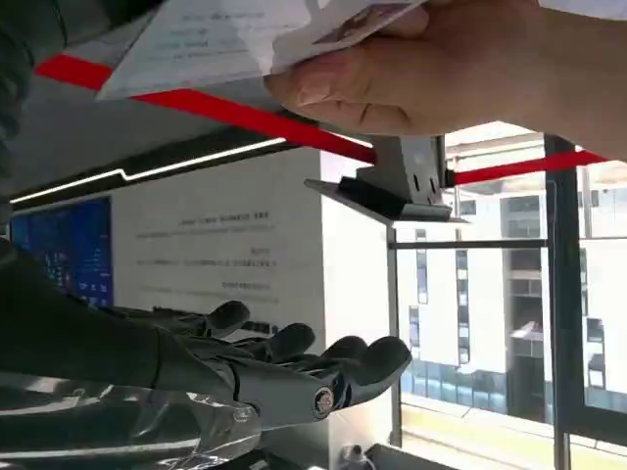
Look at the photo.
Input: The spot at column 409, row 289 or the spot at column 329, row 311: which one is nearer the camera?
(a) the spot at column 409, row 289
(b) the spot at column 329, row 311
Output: b
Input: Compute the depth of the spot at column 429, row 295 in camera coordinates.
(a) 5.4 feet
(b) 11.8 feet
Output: b
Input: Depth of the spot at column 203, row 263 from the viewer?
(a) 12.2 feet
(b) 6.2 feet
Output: a
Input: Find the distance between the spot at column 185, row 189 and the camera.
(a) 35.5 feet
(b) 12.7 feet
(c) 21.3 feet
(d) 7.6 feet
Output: b
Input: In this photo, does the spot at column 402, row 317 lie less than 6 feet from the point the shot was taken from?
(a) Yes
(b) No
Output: b
